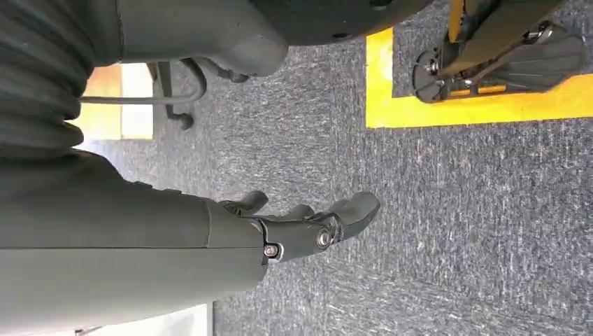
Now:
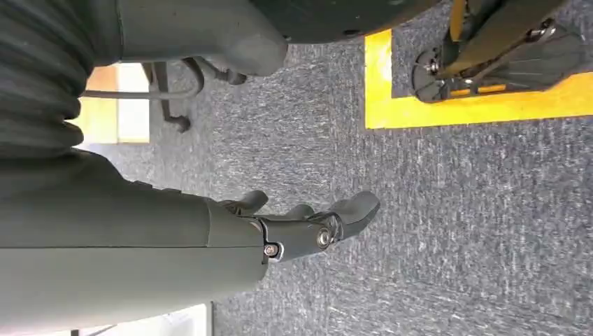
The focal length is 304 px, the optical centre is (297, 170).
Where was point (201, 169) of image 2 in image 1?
[204, 166]
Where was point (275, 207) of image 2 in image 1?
[276, 205]
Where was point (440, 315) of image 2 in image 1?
[438, 314]
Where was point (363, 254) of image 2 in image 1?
[362, 253]
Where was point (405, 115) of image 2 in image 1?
[406, 114]
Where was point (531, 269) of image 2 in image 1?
[528, 270]
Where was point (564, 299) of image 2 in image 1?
[561, 301]
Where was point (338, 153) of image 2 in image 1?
[339, 152]
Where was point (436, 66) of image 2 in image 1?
[436, 66]
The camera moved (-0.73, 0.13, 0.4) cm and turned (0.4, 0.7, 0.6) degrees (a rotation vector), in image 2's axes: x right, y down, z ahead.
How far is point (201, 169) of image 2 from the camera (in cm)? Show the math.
Same point in image 1: (204, 166)
Lens distortion: small
With the camera's turn undone = (204, 166) rotated by (-0.4, -0.7, -0.6) degrees = (200, 169)
Parallax in x = 200 - 201 = -1 px, too small to triangulate
Depth by eye ≈ 113.1 cm
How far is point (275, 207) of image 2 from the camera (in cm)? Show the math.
Same point in image 1: (276, 205)
Lens distortion: small
With the camera's turn undone = (276, 205) rotated by (-0.4, -0.7, -0.6) degrees = (273, 207)
Parallax in x = 273 - 275 = -2 px, too small to triangulate
Depth by eye ≈ 86.6 cm
